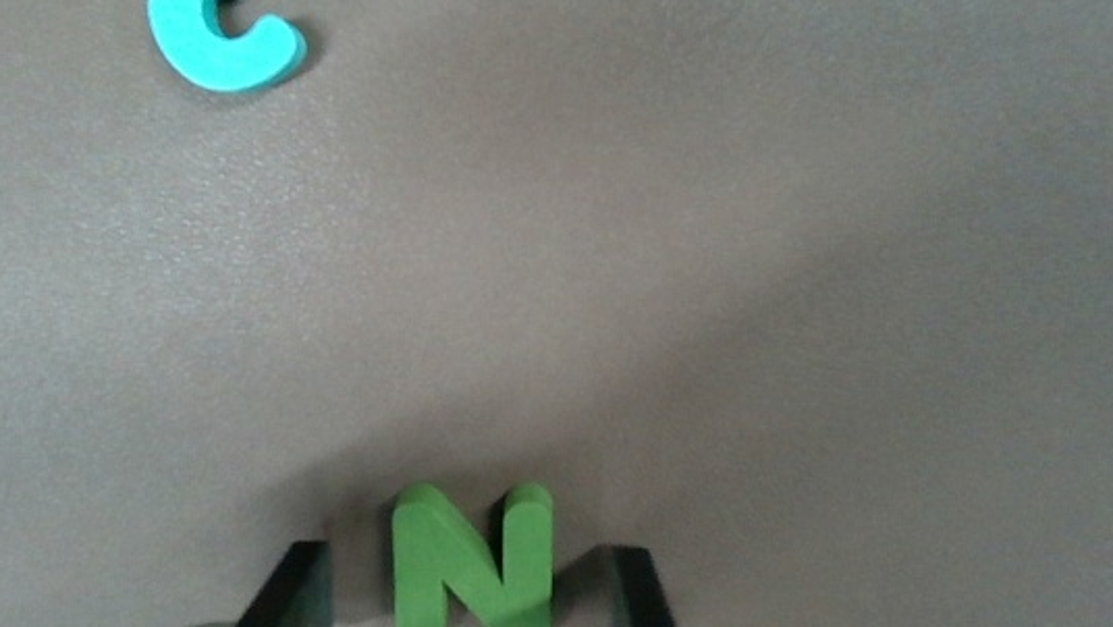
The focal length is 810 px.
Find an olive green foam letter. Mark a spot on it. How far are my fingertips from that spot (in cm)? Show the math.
Where the fingertips would meet: at (469, 608), depth ≈ 16.4 cm
Olive green foam letter: at (441, 555), depth ≈ 14.6 cm
Forward = object depth − fingertip depth = 14.6 − 16.4 = -1.8 cm
Right of the fingertips ≈ -0.4 cm
Down from the fingertips ≈ -1.6 cm
Straight-line distance = √(forward² + right² + down²) = √((-1.8)² + (-0.4)² + (-1.6)²) = 2.4 cm
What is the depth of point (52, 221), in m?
0.143
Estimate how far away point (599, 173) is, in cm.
14.1
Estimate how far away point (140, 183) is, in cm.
14.1
